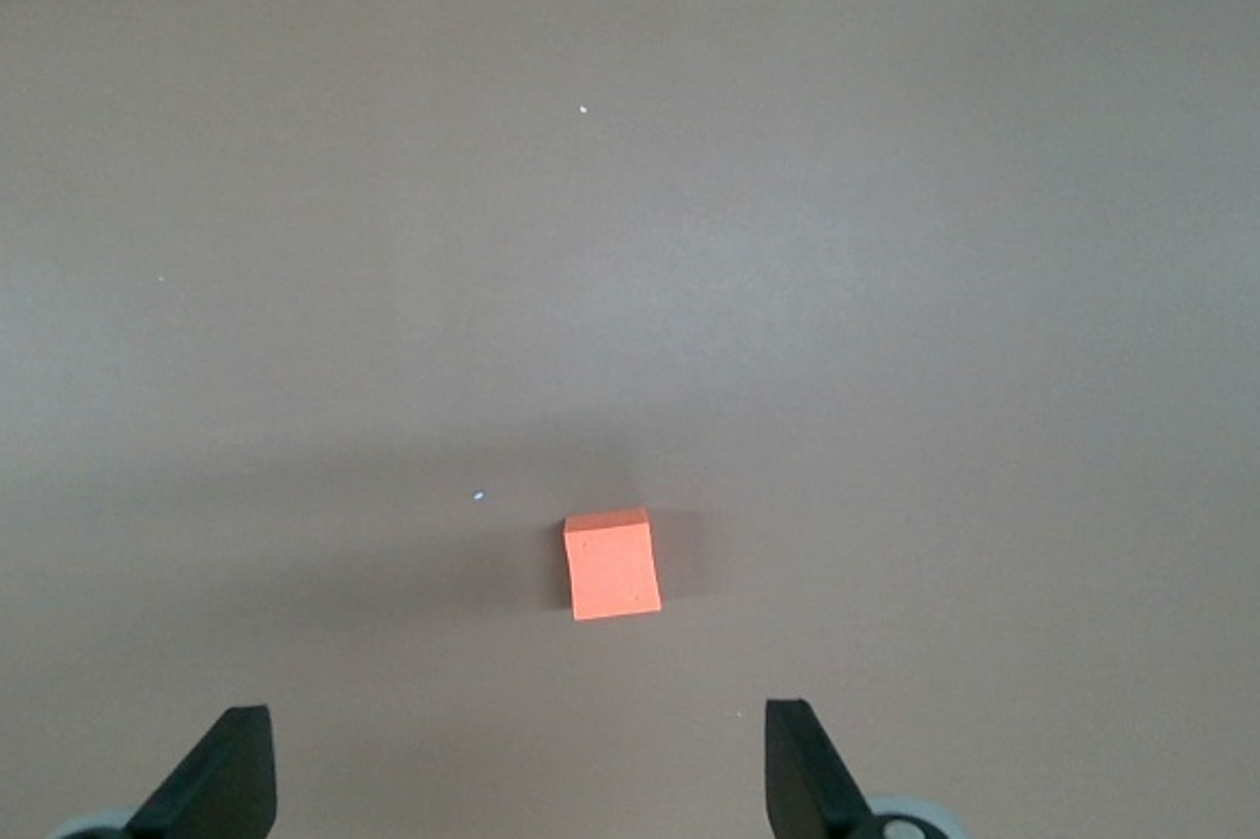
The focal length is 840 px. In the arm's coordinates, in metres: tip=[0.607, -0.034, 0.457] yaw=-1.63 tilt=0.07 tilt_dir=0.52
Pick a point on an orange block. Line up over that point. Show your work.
Orange block: at (605, 544)
Going straight down, the gripper lands at: (579, 457)
Error right in the picture ≈ 0.018 m
Error up in the picture ≈ -0.053 m
Picture right, in the arm's axes = (cos(yaw), sin(yaw)) = (cos(-1.63), sin(-1.63)) = (-0.059, -0.998)
Picture up, in the arm's axes = (-sin(yaw), cos(yaw)) = (0.998, -0.059)
Move = error right × picture right + error up × picture up = 0.018 × (-0.059, -0.998) + (-0.053) × (0.998, -0.059) = (-0.054, -0.015) m
Target = tip + move = (0.607, -0.034) + (-0.054, -0.015) = (0.553, -0.049) m
Length of the move = √((-0.054)² + (-0.015)²) = 0.056 m
Already lined up (within 0.02 m)? 0.056 ≥ 0.02, so no
